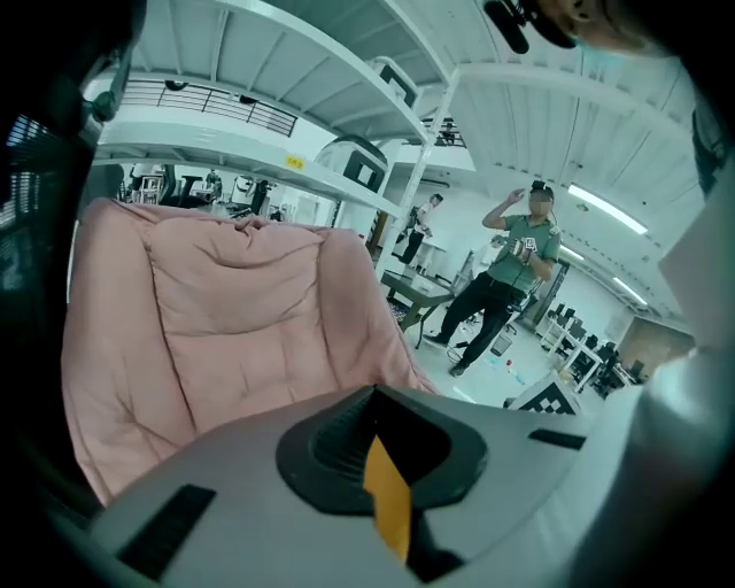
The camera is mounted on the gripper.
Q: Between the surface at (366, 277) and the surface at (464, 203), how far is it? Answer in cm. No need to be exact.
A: 433
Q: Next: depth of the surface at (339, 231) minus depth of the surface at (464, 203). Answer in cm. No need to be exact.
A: -303
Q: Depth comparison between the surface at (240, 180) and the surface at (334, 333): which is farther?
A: surface at (240, 180)
